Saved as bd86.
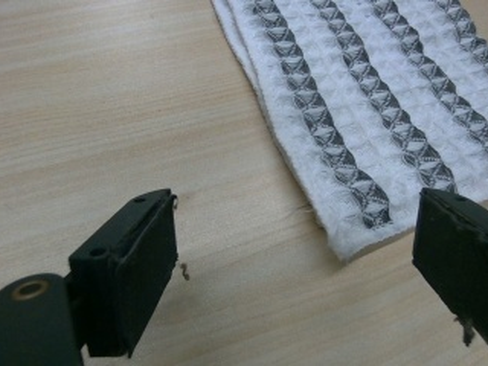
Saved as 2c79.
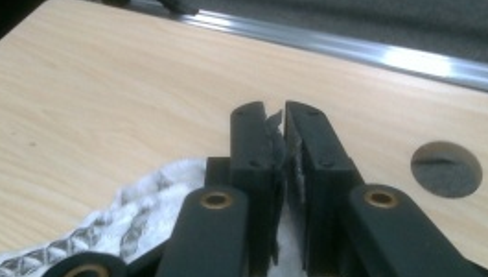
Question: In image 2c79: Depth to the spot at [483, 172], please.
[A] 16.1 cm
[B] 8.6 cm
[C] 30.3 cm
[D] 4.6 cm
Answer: C

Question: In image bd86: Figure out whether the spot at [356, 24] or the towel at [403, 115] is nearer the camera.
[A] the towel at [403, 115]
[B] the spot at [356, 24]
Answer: A

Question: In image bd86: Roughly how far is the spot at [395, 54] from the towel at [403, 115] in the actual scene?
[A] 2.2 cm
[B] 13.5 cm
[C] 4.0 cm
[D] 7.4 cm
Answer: C

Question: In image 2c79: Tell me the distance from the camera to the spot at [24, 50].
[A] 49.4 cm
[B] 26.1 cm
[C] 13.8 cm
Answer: A

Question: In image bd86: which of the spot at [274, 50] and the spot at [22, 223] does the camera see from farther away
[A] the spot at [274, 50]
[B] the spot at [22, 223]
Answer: A

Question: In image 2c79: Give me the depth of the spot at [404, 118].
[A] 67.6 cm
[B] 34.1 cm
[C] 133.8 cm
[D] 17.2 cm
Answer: B

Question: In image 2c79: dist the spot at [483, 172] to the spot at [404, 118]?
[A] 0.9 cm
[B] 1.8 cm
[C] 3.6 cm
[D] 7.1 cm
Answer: D

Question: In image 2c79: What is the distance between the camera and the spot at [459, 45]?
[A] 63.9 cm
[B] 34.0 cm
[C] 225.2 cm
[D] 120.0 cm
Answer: D

